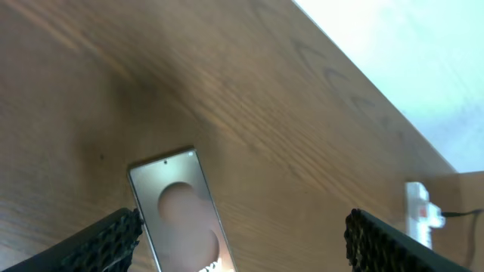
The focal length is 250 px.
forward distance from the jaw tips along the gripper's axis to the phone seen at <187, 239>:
113 millimetres
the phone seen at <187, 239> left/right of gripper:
left
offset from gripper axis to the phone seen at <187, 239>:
59 millimetres to the left, then 139 millimetres down
